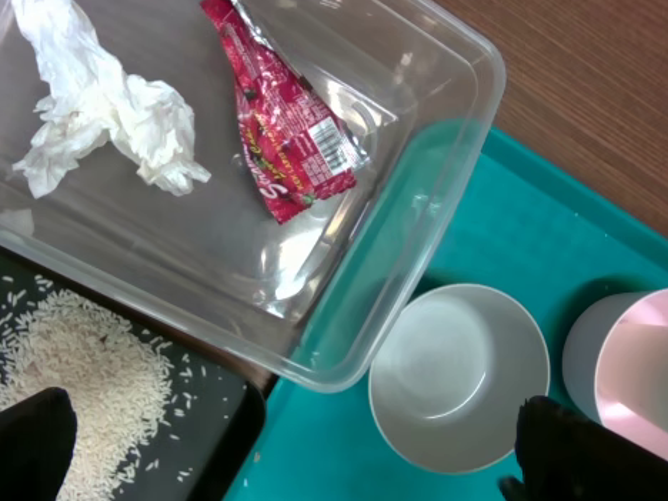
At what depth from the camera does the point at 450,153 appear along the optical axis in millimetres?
230

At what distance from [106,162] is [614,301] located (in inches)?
14.21

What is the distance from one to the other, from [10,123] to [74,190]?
5.5cm

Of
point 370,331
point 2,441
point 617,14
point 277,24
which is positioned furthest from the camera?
point 617,14

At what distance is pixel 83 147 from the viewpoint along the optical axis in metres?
0.232

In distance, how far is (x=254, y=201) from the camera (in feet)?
1.002

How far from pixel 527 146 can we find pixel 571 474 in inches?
12.17

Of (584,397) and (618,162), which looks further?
(618,162)

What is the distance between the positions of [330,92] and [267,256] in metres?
0.118

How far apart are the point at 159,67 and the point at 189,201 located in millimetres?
87

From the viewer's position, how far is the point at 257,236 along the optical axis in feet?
1.007

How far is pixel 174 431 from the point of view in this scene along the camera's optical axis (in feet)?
0.986

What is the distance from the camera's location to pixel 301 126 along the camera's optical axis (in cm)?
28.1

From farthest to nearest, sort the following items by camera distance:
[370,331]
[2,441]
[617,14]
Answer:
[617,14]
[370,331]
[2,441]

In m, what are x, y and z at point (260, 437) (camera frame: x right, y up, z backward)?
(-0.051, -0.128, -0.313)

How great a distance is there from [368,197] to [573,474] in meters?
0.251

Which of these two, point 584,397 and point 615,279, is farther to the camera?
point 615,279

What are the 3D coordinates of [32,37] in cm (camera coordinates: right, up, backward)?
(-14.2, 10.0, -20.6)

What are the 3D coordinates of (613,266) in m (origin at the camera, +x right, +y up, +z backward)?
(0.212, -0.012, -0.369)

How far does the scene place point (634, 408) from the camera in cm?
32.5

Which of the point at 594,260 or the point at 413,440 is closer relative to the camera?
the point at 413,440

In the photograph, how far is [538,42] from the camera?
13.78 inches

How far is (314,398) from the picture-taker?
1.052 feet
